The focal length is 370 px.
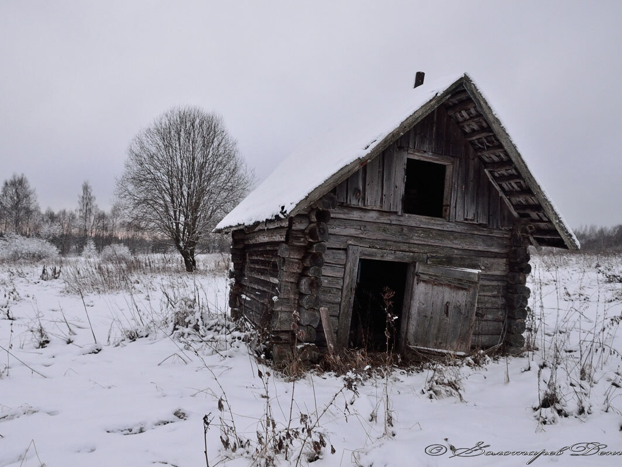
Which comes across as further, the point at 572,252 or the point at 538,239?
the point at 572,252

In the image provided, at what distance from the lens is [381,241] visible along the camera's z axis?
20.7 feet

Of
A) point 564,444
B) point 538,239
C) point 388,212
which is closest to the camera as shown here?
point 564,444

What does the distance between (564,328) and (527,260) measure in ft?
10.4

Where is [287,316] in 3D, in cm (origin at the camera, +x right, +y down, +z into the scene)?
(-37, 130, 576)

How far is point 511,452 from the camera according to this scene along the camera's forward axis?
11.1 feet

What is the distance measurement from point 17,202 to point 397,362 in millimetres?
52230

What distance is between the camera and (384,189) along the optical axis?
20.6 ft

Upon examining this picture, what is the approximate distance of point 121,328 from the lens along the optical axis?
7528 mm

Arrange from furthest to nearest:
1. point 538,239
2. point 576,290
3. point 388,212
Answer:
point 576,290
point 538,239
point 388,212

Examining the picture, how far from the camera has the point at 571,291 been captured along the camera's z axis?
42.8ft

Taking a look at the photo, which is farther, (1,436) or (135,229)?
(135,229)

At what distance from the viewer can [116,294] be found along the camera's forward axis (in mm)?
11982

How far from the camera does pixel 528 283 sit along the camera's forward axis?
52.7ft

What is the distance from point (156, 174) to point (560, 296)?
18.9 m

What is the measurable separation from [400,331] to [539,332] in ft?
14.4

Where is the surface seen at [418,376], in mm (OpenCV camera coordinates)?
(1622, 2163, 5654)

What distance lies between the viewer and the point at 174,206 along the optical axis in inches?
794

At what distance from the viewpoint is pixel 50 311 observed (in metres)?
9.07

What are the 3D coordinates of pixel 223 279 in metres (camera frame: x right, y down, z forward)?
(-4.11, 2.18, 17.32)

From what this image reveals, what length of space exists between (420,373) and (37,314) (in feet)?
26.7

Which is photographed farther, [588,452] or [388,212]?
[388,212]

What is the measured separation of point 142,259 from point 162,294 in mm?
9587
